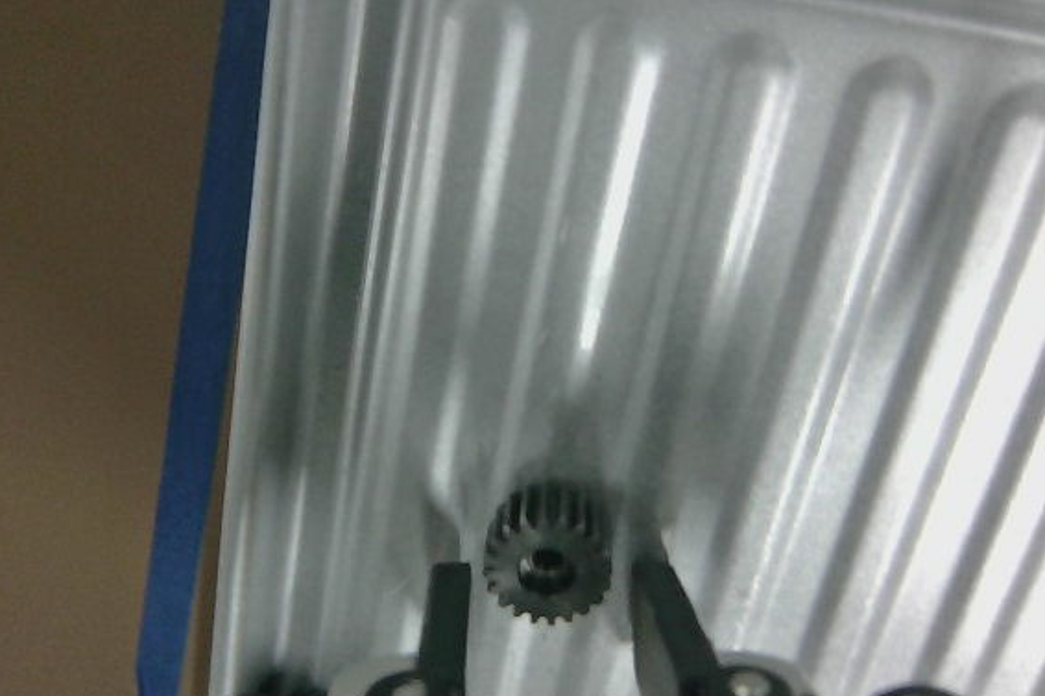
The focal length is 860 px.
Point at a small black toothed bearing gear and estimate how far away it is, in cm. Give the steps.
Position in the image: (547, 552)
Endpoints: (547, 480), (547, 619)
Size in pixels = 619 - 480 = 139 px
Physical size ≈ 2.3 cm
Depth = focal length · physical size / size in pixels = 860 · 2.3 / 139 = 14.2 cm
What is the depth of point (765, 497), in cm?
14.9
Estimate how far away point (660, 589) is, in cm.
14.4
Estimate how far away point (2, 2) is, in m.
0.144
